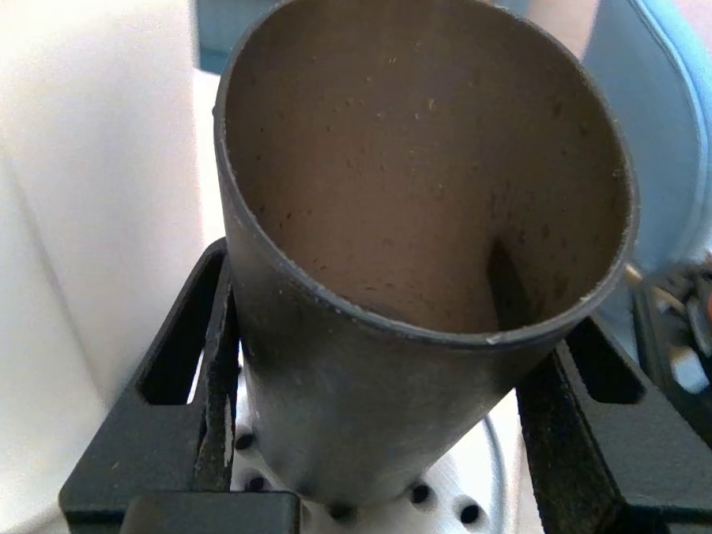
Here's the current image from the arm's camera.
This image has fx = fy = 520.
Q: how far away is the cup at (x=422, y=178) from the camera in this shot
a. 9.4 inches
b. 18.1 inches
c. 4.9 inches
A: c
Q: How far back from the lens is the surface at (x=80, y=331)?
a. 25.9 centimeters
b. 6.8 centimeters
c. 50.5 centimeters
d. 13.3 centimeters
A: d
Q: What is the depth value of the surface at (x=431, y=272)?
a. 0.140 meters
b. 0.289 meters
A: a
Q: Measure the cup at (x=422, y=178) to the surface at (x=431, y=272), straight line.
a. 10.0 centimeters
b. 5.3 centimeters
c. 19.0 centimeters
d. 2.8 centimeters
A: d
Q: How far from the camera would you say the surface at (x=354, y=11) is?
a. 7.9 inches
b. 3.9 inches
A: b
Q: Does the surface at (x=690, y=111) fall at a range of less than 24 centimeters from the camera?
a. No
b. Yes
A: a
